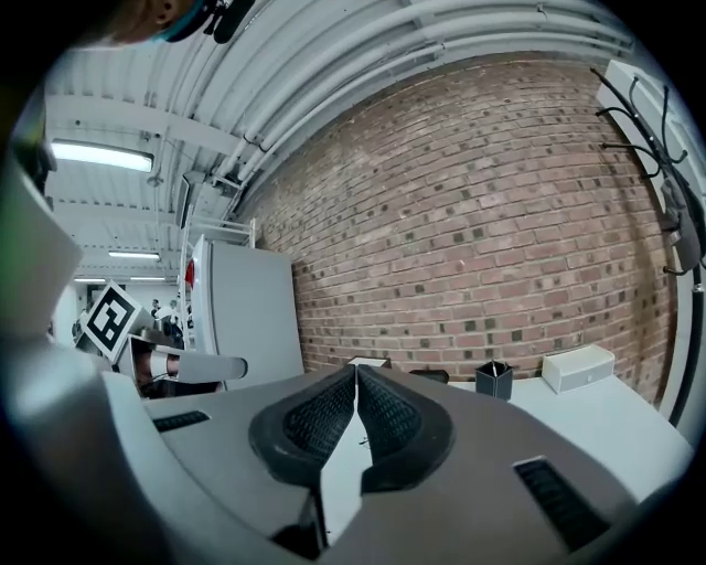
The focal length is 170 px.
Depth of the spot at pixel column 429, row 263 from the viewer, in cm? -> 66.8 cm.
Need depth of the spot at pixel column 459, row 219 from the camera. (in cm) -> 59.7 cm.
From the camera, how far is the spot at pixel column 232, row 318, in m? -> 0.696 m.
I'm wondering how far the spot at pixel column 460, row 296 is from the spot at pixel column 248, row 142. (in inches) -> 72.2 in.
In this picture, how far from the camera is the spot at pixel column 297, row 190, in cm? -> 117.3 cm.
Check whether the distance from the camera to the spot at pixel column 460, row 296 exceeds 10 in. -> Yes.
